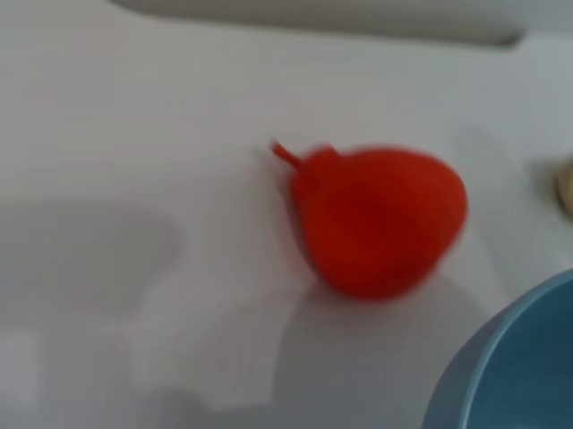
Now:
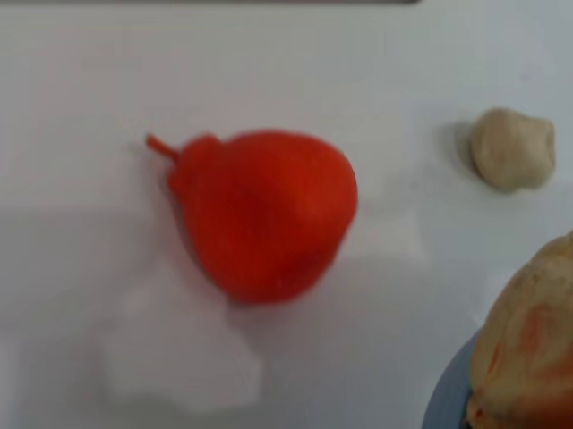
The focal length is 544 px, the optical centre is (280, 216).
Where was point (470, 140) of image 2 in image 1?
[556, 178]
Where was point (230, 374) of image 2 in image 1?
[335, 364]
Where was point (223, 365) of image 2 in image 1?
[329, 355]
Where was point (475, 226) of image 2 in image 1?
[560, 259]
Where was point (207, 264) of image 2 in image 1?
[323, 261]
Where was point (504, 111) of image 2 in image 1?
out of view
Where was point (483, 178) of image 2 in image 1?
[568, 214]
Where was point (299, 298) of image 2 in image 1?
[397, 304]
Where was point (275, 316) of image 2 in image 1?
[375, 318]
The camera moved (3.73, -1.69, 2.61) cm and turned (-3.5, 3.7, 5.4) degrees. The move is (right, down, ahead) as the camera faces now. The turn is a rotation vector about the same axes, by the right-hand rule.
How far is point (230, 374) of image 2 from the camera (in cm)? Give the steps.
Same point in image 1: (335, 364)
Lens distortion: small
Corrected for the turn = (335, 364) rotated by (3.5, -3.7, -5.4) degrees = (311, 324)
Disparity in x = 311 - 230 = 81 px
Pixels from centre = 311 - 280 = 31 px
Depth = (focal length * move right - pixels from centre * move ahead) / disparity = (544 * 3.73 - 31 * 2.61) / 81 = (2029.12 - 80.91) / 81 = 1948.21 / 81 = 24.1 cm
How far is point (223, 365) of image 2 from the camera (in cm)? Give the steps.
Same point in image 1: (329, 355)
Lens distortion: small
Corrected for the turn = (329, 355) rotated by (3.5, -3.7, -5.4) degrees = (304, 316)
Disparity in x = 304 - 223 = 81 px
Pixels from centre = 304 - 280 = 24 px
Depth = (focal length * move right - pixels from centre * move ahead) / disparity = (544 * 3.73 - 24 * 2.61) / 81 = (2029.12 - 62.64) / 81 = 1966.48 / 81 = 24.3 cm
